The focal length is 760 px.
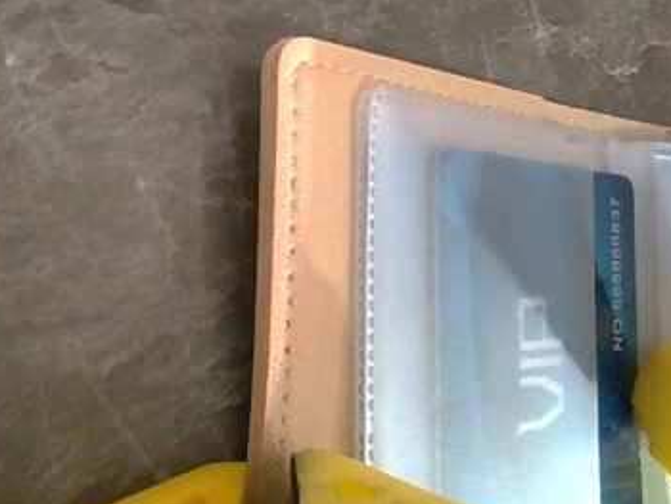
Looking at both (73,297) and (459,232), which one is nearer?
(73,297)

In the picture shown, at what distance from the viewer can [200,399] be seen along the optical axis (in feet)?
0.307

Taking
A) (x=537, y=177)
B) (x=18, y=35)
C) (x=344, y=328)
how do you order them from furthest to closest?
(x=537, y=177)
(x=344, y=328)
(x=18, y=35)

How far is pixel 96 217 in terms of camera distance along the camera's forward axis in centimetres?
8.6

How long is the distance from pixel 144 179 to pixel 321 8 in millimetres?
39

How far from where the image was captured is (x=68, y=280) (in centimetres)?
8.4

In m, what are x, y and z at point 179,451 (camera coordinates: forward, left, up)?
(0.092, 0.019, -0.024)

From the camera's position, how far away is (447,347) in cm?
11.2

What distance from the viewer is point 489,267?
11.7 cm

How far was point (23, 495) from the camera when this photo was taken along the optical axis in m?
0.080

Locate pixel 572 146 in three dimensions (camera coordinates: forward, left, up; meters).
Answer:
(0.132, -0.040, 0.018)

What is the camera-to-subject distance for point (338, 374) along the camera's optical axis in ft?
0.330

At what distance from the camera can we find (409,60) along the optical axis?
0.119 metres

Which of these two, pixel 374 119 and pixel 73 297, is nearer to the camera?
pixel 73 297

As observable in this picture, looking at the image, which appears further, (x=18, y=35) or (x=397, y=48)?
(x=397, y=48)

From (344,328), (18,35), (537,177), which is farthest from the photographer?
(537,177)

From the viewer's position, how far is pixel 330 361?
0.327ft

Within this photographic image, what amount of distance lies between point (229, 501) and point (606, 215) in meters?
0.088

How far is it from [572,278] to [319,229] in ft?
0.169

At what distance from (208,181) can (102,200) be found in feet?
0.048

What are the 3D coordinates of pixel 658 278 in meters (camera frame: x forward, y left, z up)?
(0.146, -0.060, -0.005)

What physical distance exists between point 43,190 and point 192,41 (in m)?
0.028
